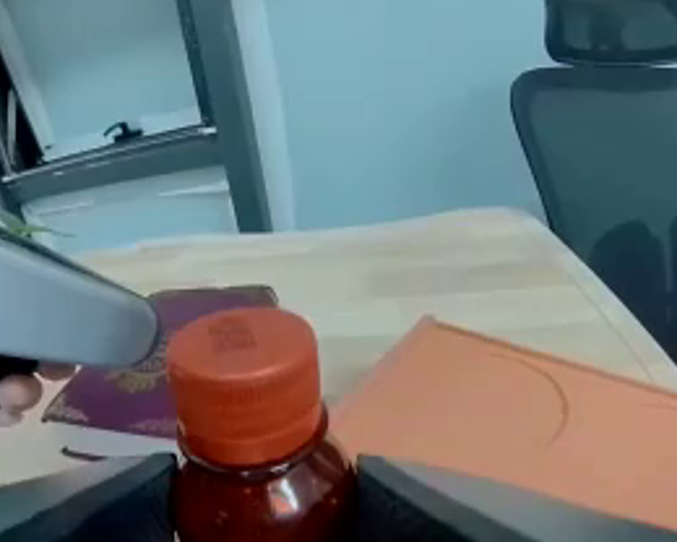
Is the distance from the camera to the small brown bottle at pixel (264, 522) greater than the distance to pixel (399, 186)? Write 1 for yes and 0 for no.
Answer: 0
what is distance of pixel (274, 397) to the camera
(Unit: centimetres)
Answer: Around 7.0 centimetres
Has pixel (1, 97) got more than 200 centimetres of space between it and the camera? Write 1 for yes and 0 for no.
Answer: 0
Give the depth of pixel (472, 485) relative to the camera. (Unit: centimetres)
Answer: Around 7.5 centimetres
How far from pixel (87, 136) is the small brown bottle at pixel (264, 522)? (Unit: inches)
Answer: Around 57.9 inches
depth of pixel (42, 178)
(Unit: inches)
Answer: Around 41.3 inches
